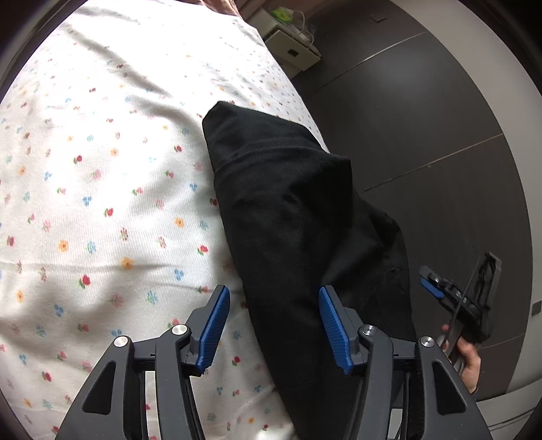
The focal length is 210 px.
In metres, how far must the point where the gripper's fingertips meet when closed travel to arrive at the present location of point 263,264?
0.017

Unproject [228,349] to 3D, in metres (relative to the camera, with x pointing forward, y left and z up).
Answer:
(0.146, 0.035, -0.092)

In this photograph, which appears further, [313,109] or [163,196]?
[313,109]

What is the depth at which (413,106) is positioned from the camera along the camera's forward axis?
2.309ft

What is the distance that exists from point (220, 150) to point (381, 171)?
3.283 ft

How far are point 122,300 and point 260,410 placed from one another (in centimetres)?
15.1

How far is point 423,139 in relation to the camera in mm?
727

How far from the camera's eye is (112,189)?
12.4 cm

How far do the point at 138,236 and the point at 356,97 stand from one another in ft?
3.957

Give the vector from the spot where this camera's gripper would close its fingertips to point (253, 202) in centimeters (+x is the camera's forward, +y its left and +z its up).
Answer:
(1.2, 1.3, 5.7)

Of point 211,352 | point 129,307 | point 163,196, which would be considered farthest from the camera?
point 163,196

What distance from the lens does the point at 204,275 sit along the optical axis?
156 mm

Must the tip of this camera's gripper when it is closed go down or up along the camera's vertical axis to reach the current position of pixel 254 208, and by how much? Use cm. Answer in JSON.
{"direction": "up", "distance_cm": 5.3}

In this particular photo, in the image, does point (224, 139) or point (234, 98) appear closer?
point (224, 139)

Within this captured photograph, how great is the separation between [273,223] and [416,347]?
113mm

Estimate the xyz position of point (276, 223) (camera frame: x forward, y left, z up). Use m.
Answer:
(0.140, -0.003, 0.008)

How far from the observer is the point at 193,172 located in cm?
17.5

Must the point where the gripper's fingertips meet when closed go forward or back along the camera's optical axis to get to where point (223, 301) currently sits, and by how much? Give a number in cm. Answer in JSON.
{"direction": "back", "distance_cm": 2.4}

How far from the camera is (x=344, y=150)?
3.374ft

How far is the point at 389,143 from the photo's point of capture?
33.57 inches

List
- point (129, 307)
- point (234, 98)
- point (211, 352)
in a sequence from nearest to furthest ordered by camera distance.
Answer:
point (211, 352) → point (129, 307) → point (234, 98)

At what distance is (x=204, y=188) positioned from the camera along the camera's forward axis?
178 mm

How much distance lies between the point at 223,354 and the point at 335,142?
116.1cm

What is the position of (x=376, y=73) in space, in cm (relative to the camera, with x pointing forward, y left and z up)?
(76.4, -56.2, 87.5)

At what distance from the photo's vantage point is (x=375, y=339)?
0.067 meters

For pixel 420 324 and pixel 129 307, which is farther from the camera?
pixel 420 324

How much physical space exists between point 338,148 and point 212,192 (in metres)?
1.059
